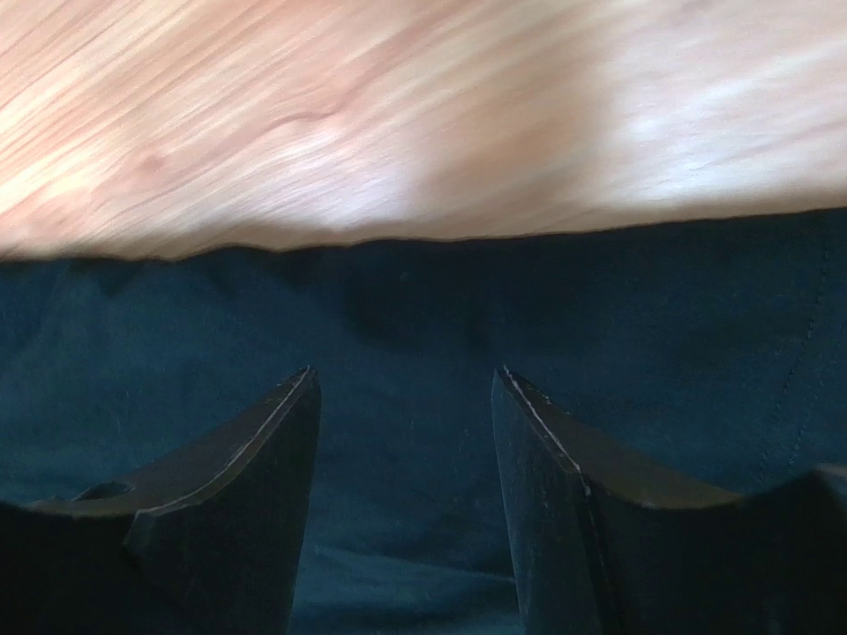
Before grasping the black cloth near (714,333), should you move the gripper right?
Yes.
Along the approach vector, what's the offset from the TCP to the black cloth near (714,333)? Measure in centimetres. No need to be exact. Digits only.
1
